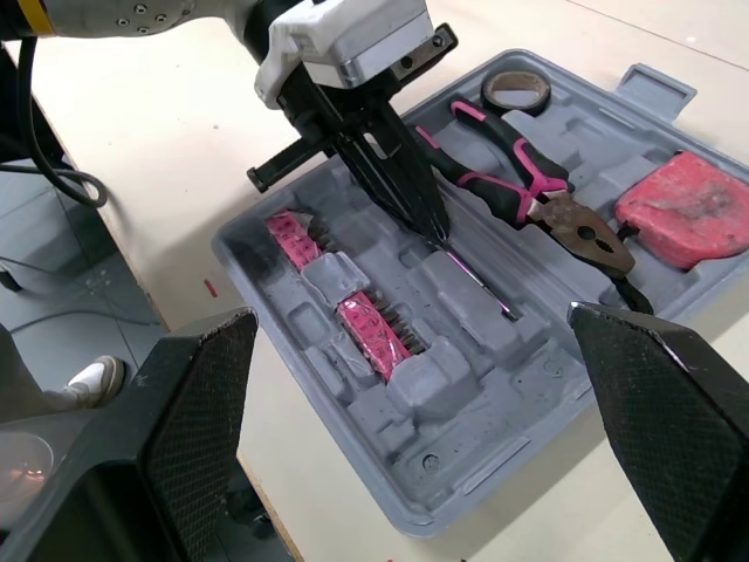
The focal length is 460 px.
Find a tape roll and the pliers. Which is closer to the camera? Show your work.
Tape roll: at (521, 90), depth ≈ 30.7 cm
Pliers: at (542, 201), depth ≈ 25.2 cm
Compare the depths: 25.2 < 30.7
Closer: pliers
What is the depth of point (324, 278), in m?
0.245
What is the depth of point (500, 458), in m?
0.183
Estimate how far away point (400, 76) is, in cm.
22.0
